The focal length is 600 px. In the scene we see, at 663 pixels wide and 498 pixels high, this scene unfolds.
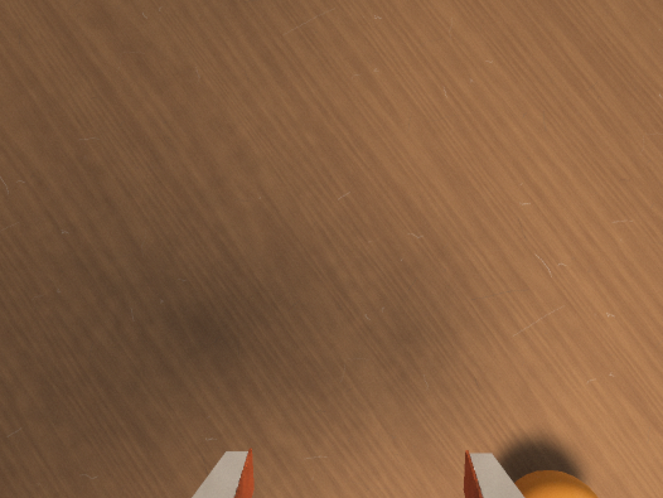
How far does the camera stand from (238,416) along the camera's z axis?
250 millimetres

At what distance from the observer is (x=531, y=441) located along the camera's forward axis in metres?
0.250

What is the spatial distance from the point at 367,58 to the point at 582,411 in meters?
0.180

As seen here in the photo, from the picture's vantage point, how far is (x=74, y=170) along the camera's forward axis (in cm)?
26.2

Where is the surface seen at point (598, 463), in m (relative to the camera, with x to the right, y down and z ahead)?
(0.112, 0.090, 0.250)

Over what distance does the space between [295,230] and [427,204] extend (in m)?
0.059

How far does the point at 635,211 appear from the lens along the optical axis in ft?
0.866

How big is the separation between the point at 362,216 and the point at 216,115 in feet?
0.258

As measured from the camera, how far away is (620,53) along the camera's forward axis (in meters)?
0.273

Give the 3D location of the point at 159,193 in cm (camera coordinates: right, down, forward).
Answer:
(-7.5, -2.4, 26.1)

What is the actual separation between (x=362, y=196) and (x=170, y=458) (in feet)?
0.445

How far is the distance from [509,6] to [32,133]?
0.727 feet

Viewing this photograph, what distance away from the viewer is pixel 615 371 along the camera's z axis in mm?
255

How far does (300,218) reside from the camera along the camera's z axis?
10.28 inches

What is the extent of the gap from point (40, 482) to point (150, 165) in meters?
0.137

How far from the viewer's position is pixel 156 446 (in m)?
0.248

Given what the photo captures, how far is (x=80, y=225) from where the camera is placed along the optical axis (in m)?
0.259

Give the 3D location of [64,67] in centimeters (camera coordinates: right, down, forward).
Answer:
(-11.8, -8.0, 26.8)
